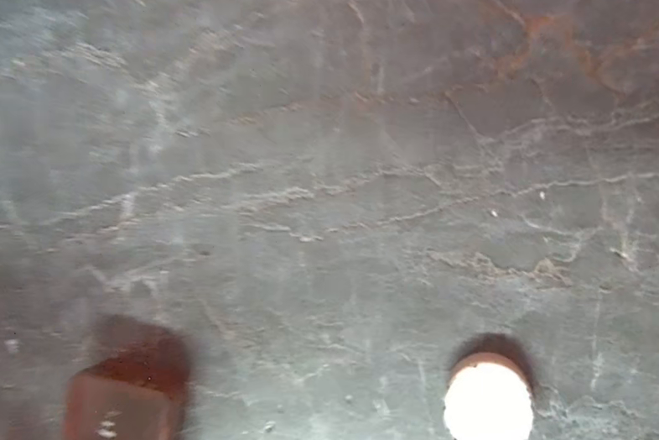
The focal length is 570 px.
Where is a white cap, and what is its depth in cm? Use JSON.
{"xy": [490, 392], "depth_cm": 19.7}
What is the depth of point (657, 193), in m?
0.201
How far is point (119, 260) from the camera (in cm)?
23.2
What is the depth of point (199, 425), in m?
0.225
